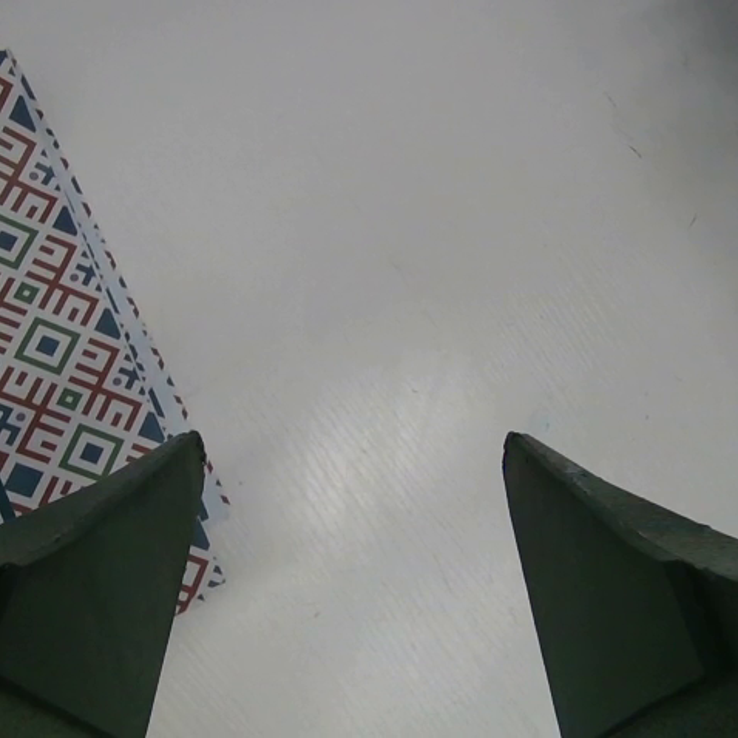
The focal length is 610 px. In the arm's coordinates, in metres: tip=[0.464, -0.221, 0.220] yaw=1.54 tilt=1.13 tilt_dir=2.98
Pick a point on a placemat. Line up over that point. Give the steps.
Placemat: at (0, 291)
Spot straight below the gripper: (258, 483)
Error right in the picture ≈ -0.140 m
Error up in the picture ≈ 0.098 m
Picture right, in the arm's axes = (cos(yaw), sin(yaw)) = (cos(1.54), sin(1.54)) = (0.031, 1.000)
Picture up, in the arm's axes = (-sin(yaw), cos(yaw)) = (-1.000, 0.031)
Move = error right × picture right + error up × picture up = -0.140 × (0.031, 1.000) + 0.098 × (-1.000, 0.031) = (-0.102, -0.137) m
Target = tip + move = (0.464, -0.221) + (-0.102, -0.137) = (0.362, -0.358) m
Distance to move = √((-0.102)² + (-0.137)²) = 0.171 m
Already lined up (within 0.02 m)? 0.171 ≥ 0.02, so no
